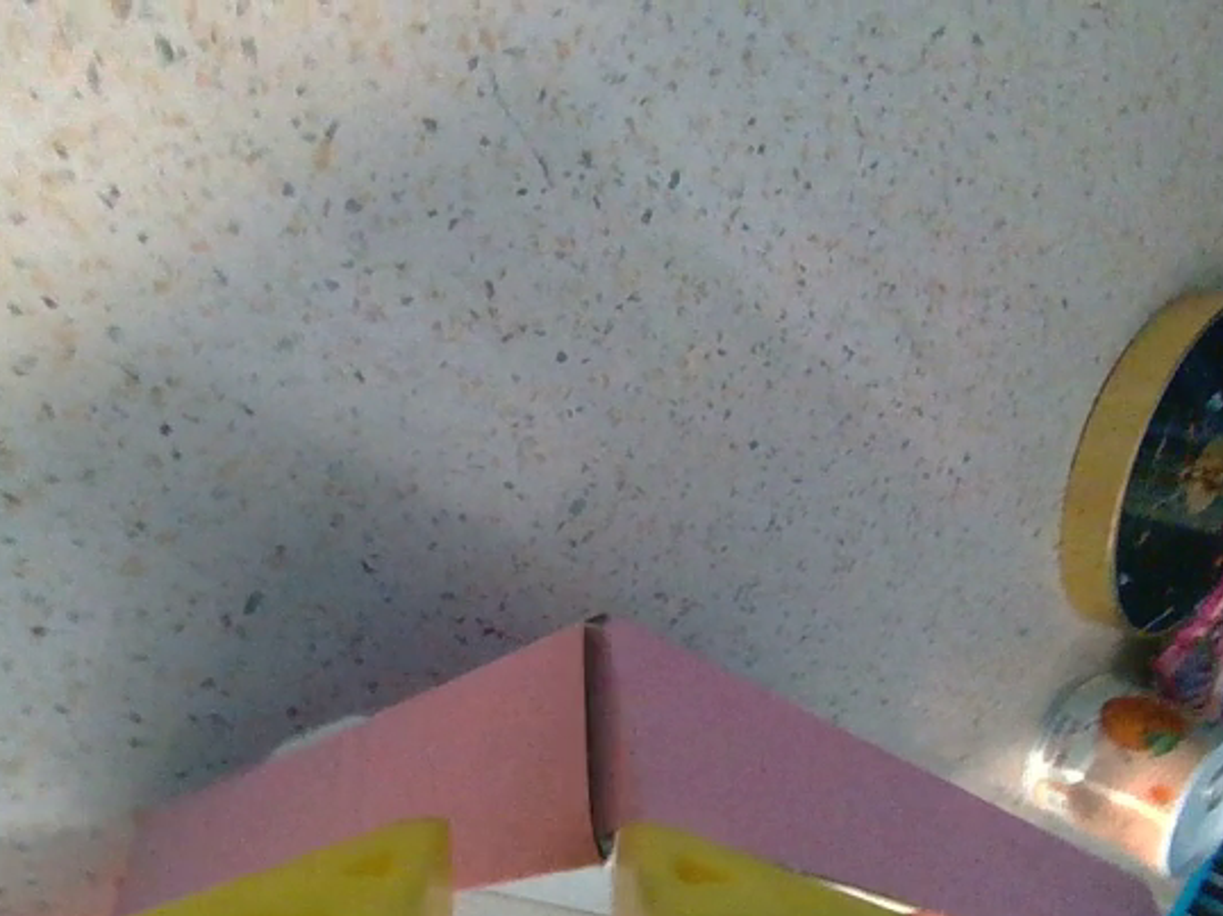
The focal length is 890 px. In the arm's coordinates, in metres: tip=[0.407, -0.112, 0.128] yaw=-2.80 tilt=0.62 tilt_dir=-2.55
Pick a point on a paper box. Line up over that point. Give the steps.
Paper box: at (598, 728)
Where the gripper would land: (220, 560)
Error right in the picture ≈ 0.018 m
Error up in the picture ≈ 0.005 m (as if seen from straight overhead; perspective puts the point's pixel below the landing spot)
Picture right, in the arm's axes = (cos(yaw), sin(yaw)) = (cos(-2.80), sin(-2.80)) = (-0.942, -0.335)
Picture up, in the arm's axes = (-sin(yaw), cos(yaw)) = (0.335, -0.942)
Move = error right * picture right + error up * picture up = 0.018 * (-0.942, -0.335) + 0.005 * (0.335, -0.942) = (-0.015, -0.011) m
New position = tip + move = (0.407, -0.112) + (-0.015, -0.011) = (0.392, -0.123) m
Distance to move = sqrt((-0.015)^2 + (-0.011)^2) = 0.019 m
Lined up before moving (within 0.02 m)? 0.019 < 0.02, so yes
